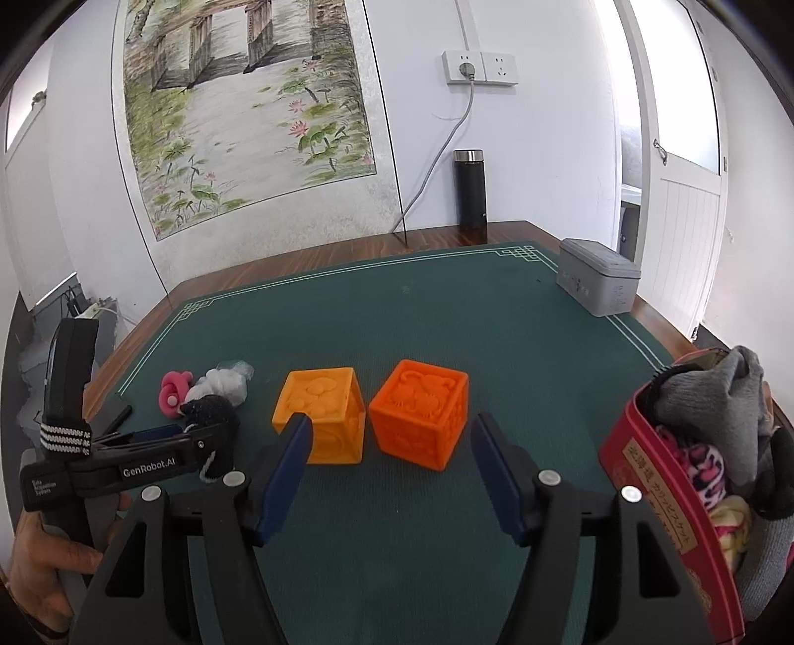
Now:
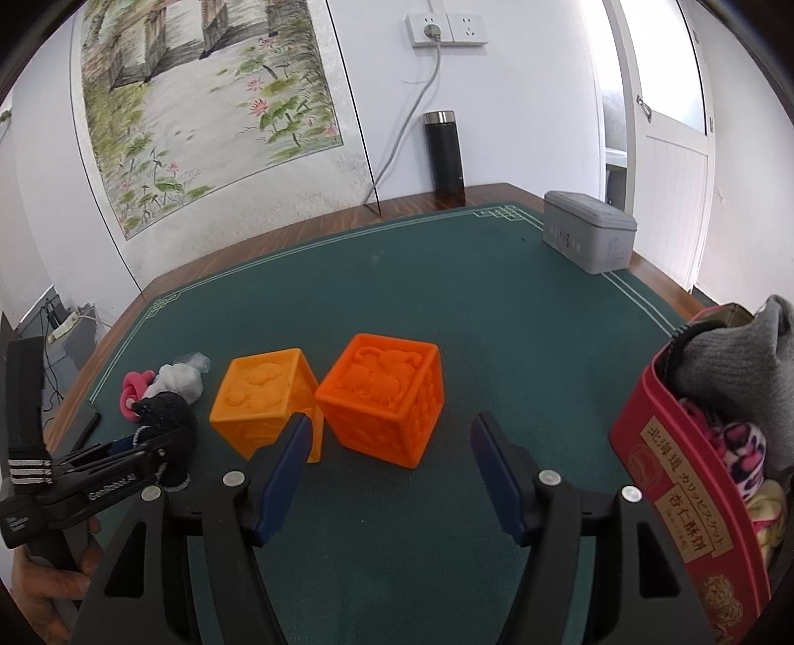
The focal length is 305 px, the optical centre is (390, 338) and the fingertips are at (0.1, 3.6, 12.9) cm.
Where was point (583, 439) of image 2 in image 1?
[577, 454]
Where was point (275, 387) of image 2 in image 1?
[332, 398]
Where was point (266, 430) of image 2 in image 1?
[324, 434]
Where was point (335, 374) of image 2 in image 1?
[385, 391]
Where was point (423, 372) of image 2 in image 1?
[456, 394]
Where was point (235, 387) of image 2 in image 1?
[295, 396]
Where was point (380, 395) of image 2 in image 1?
[423, 410]
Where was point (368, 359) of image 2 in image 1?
[412, 381]
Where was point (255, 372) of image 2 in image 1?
[313, 384]
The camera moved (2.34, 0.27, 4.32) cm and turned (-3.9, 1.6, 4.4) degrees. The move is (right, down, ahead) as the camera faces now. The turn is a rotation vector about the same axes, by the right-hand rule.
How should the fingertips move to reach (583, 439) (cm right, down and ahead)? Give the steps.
Same point in image 1: (577, 454)
Lens distortion: too large to triangulate
Depth by eye ≈ 15.4 cm
Right of the camera ≈ 12.0 cm
Down from the camera ≈ 6.3 cm
Offset = (right, down, depth) - fingertips = (12.0, 6.3, 15.4) - (0.1, 3.6, 12.9) = (11.9, 2.7, 2.5) cm
Between the fingers? no
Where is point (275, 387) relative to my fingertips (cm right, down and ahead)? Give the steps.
Same point in image 1: (332, 398)
Lens distortion: too large to triangulate
Depth by eye ≈ 16.6 cm
Right of the camera ≈ -6.7 cm
Down from the camera ≈ 2.9 cm
Offset = (right, down, depth) - fingertips = (-6.7, 2.9, 16.6) - (0.1, 3.6, 12.9) = (-6.8, -0.7, 3.7) cm
Between the fingers? no
